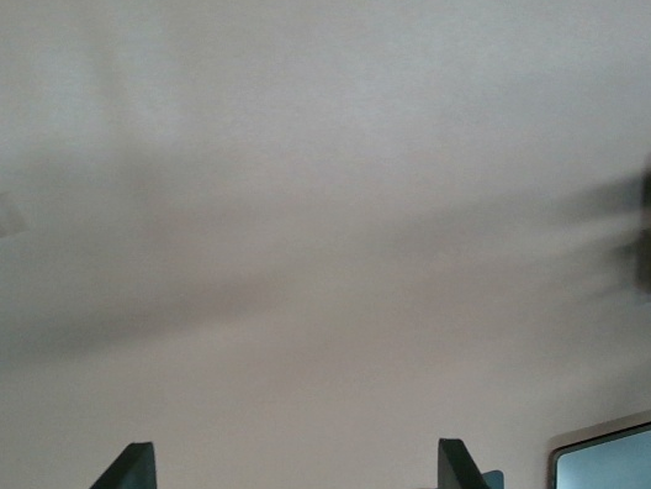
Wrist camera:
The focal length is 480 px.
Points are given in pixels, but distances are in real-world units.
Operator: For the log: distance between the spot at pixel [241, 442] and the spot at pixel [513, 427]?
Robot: 28.1 cm
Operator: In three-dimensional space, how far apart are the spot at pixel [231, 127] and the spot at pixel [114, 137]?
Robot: 8.2 cm
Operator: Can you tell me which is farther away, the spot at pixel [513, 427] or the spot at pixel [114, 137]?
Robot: The spot at pixel [513, 427]
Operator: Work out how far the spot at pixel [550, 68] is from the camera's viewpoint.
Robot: 39.7 cm
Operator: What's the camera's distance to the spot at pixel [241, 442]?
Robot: 42.5 cm
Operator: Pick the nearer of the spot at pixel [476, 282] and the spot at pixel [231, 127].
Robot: The spot at pixel [231, 127]
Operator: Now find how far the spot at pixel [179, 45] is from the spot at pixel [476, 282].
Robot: 31.0 cm
